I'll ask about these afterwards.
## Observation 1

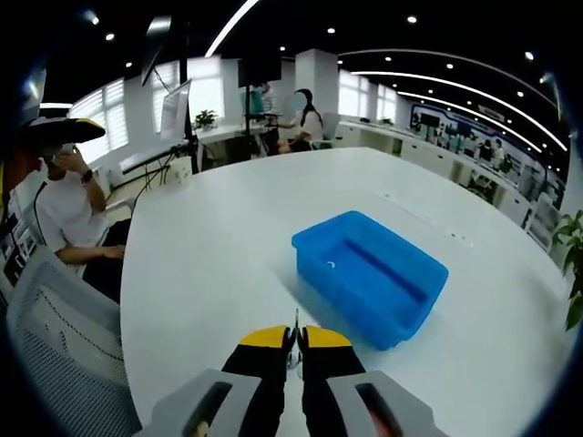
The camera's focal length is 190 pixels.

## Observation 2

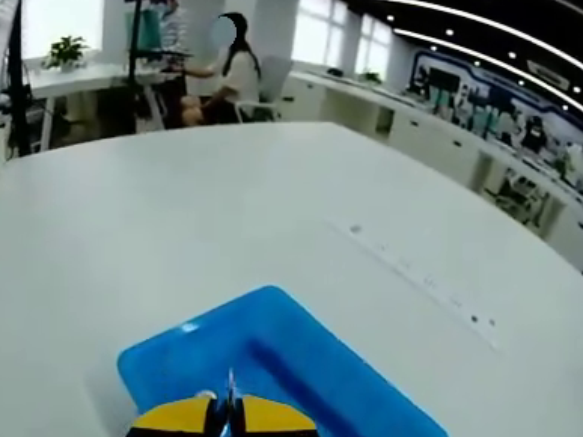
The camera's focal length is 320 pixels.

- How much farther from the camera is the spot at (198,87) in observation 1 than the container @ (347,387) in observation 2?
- 261.7 cm
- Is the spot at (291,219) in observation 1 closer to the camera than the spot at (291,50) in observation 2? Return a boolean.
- true
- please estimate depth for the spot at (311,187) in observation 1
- approximately 46.8 cm
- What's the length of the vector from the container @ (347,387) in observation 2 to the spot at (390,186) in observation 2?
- approximately 50.8 cm
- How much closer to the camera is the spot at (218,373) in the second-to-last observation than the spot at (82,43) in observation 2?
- 200.8 cm
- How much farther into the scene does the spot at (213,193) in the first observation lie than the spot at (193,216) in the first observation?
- approximately 8.8 cm
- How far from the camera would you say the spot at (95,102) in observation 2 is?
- approximately 214.9 cm
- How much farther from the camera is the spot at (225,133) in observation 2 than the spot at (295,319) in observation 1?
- 51.1 cm
